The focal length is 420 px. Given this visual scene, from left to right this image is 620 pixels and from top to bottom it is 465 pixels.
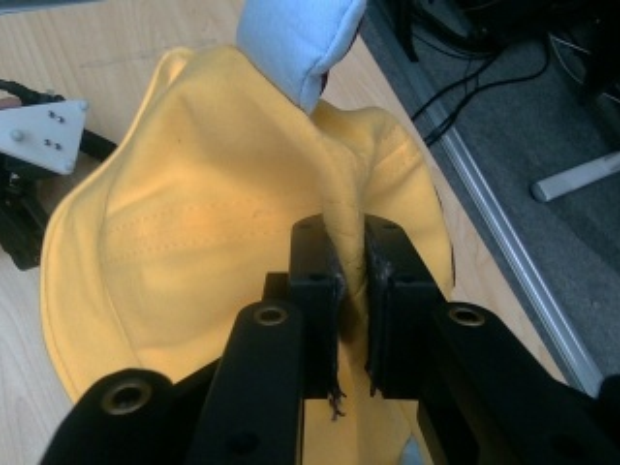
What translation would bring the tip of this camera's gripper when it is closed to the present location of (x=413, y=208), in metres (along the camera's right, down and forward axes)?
(0.029, -0.015, 0.032)

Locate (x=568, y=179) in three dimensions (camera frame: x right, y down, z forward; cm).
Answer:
(84.6, -17.4, 138.8)

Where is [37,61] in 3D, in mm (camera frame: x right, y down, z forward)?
(-275, -173, 417)

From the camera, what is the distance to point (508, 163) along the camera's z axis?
1.38 metres

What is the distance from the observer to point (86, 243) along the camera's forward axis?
16.5 cm

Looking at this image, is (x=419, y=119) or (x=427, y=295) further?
(x=419, y=119)

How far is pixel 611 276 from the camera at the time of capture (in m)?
1.33

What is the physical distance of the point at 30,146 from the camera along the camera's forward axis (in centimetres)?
26.0

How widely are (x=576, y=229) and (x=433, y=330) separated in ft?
5.04

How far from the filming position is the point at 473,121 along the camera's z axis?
4.623ft

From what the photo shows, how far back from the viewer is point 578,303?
4.146ft

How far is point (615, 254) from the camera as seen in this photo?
1369 millimetres

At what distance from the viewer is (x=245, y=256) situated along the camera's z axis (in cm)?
12.9

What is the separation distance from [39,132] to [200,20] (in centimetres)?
29.2

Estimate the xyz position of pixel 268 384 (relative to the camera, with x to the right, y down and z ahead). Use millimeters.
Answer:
(-6, 20, 56)

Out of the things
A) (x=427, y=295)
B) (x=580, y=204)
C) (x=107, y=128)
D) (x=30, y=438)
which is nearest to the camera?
(x=427, y=295)

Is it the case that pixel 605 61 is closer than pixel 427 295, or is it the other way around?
pixel 427 295

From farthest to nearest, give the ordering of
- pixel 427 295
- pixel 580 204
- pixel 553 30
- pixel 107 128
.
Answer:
pixel 553 30, pixel 580 204, pixel 107 128, pixel 427 295

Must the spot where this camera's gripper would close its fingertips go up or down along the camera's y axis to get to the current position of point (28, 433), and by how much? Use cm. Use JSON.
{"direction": "down", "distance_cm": 14.6}

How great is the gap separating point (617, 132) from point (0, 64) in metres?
1.88

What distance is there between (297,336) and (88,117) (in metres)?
0.43

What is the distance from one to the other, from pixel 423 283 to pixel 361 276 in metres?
0.02

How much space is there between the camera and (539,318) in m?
1.21

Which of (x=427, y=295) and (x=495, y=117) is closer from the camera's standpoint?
(x=427, y=295)

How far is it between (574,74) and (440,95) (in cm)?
64.4

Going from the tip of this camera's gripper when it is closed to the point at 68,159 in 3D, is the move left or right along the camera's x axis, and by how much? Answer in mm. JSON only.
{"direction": "left", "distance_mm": 168}

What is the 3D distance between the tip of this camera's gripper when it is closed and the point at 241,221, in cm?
3.3
